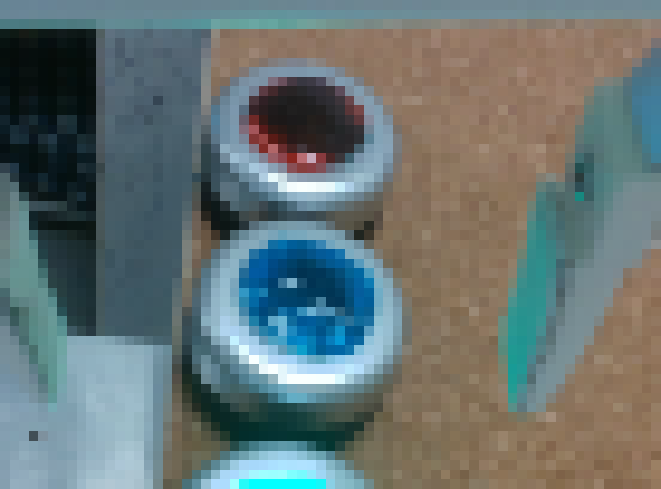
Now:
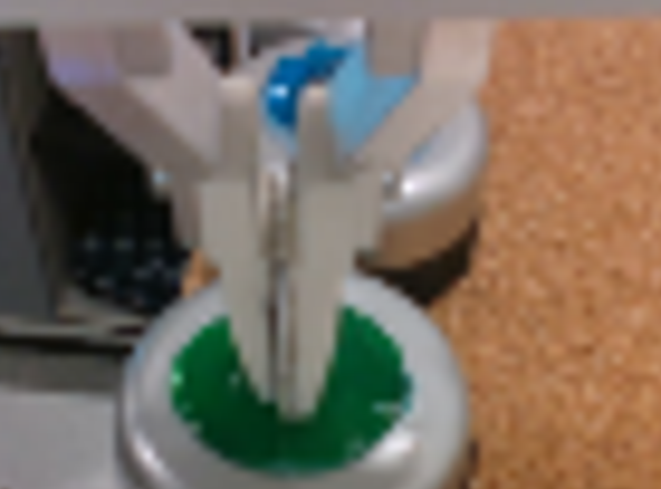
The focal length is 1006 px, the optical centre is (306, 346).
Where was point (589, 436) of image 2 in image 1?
out of view
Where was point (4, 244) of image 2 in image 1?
out of view
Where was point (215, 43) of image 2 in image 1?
out of view
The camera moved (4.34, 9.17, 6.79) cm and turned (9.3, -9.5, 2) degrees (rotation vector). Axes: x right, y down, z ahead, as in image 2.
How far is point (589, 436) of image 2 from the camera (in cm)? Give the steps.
Same point in image 1: out of view, so can't triangulate
Estimated depth ≈ 22.5 cm
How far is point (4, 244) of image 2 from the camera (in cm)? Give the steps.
Same point in image 1: out of view, so can't triangulate
Estimated depth ≈ 177.8 cm
